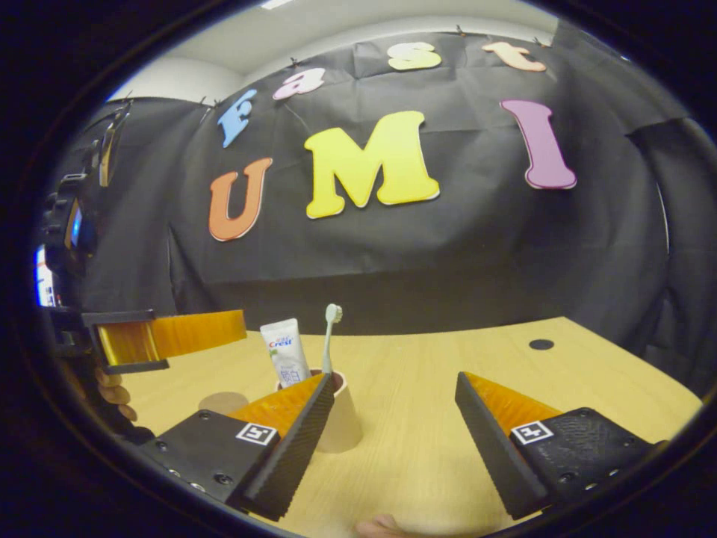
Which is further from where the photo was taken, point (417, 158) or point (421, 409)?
point (417, 158)

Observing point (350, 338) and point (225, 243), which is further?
point (225, 243)

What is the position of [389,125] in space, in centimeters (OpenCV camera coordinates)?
(6.6, -43.4, 52.7)

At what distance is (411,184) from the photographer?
51.2cm

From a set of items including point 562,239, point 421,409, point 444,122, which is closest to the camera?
point 421,409

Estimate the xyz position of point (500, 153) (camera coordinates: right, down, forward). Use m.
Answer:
(0.309, -0.306, 0.413)

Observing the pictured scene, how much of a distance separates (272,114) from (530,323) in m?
1.12

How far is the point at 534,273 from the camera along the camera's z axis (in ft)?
1.40

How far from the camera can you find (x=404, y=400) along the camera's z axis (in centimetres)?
28.4

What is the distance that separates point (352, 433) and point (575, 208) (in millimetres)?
632

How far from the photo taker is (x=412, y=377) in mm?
344

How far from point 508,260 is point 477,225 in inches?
4.39

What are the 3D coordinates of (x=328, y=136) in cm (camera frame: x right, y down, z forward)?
(-10.3, -43.6, 59.3)

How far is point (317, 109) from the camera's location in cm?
61.2

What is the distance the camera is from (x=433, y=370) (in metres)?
0.35

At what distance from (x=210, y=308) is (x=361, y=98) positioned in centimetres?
96.3

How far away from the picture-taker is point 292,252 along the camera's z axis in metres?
0.63

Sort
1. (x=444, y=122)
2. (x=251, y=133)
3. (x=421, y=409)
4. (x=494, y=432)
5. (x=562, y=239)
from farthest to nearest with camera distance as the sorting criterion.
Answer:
(x=251, y=133) → (x=444, y=122) → (x=562, y=239) → (x=421, y=409) → (x=494, y=432)

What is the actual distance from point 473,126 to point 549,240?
1.202 ft

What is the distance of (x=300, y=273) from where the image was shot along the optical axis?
0.62m

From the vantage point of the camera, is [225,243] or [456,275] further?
[225,243]

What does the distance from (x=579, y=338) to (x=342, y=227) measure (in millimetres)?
612

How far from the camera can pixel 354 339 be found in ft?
1.87
